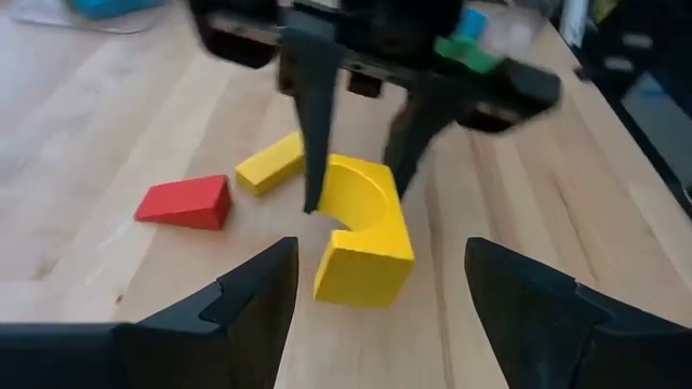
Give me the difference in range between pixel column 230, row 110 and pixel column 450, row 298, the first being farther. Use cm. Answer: 9.4 cm
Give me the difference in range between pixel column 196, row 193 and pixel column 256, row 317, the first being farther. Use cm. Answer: 15.7 cm
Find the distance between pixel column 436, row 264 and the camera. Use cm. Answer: 23.9 cm
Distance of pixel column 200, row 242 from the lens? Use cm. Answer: 22.8 cm
